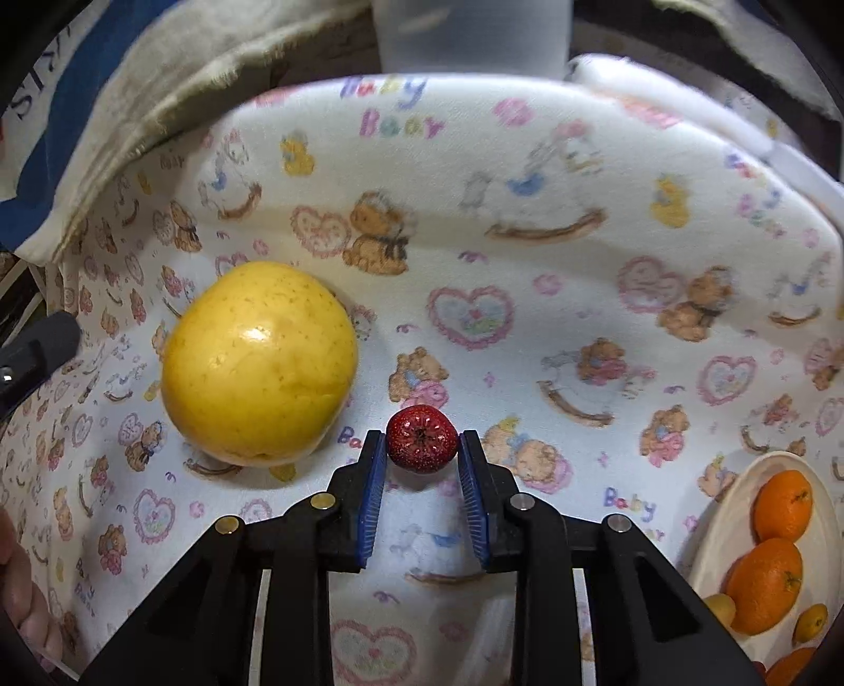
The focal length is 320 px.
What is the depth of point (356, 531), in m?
0.068
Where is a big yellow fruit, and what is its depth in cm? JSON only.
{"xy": [259, 362], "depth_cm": 9.2}
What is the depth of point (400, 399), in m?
0.156
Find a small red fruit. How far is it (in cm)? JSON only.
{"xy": [422, 438], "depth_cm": 11.2}
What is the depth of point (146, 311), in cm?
19.9
